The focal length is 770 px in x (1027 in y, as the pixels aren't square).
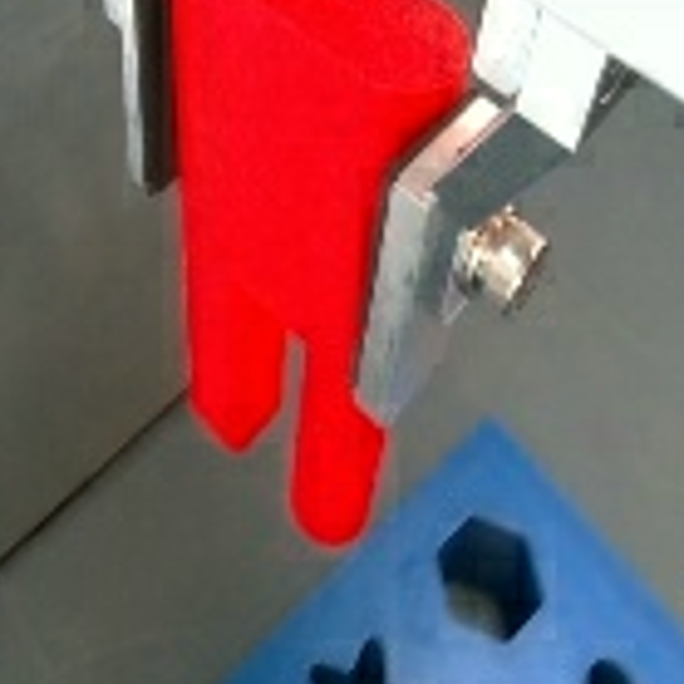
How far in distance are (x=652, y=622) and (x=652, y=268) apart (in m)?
0.20

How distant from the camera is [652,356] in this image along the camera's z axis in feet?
1.48

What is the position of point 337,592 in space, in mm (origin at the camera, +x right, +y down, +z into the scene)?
(-2, 78, 319)

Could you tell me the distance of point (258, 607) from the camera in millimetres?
365

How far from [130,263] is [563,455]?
23.6cm

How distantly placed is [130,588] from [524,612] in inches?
7.21

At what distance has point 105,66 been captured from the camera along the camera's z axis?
1.256 feet

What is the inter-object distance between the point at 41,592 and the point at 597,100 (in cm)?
33.6

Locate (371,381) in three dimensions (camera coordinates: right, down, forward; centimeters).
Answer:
(0.5, 0.5, 13.5)

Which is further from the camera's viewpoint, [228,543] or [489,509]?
[228,543]

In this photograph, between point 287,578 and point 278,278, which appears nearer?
point 278,278

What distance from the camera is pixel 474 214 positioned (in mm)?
110

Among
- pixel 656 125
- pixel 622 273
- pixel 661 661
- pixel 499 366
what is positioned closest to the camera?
pixel 661 661

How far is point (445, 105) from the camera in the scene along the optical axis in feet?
0.39

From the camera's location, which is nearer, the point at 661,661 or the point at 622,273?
the point at 661,661

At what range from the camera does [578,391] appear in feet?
1.43

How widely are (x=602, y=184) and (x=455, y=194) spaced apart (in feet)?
1.42

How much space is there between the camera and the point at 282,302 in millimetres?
156

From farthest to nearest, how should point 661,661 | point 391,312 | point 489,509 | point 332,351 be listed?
point 489,509
point 661,661
point 332,351
point 391,312

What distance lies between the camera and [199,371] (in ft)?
0.61

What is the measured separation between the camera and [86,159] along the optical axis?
1.243ft

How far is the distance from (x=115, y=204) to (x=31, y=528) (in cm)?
13.3

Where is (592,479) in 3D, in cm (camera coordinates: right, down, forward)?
(12.6, 5.3, 41.1)
